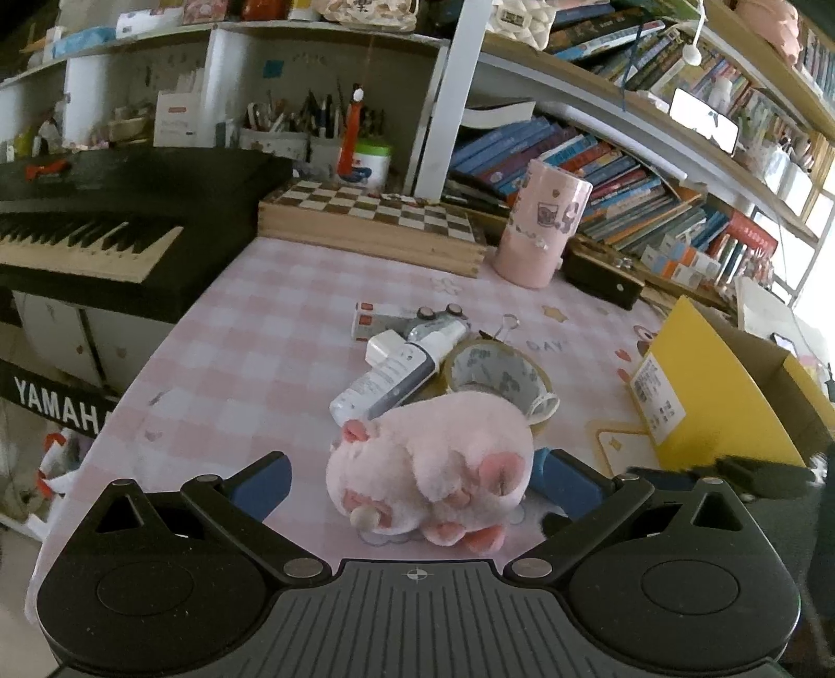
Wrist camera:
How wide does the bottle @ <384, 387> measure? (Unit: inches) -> Looks like 1.1 inches.
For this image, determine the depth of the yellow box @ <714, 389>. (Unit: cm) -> Close to 25.4 centimeters.
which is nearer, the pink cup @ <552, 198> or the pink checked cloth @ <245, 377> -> I'd say the pink checked cloth.
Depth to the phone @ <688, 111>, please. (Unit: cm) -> It's about 47.1 centimeters away.
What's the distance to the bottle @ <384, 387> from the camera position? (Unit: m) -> The depth is 0.243 meters.
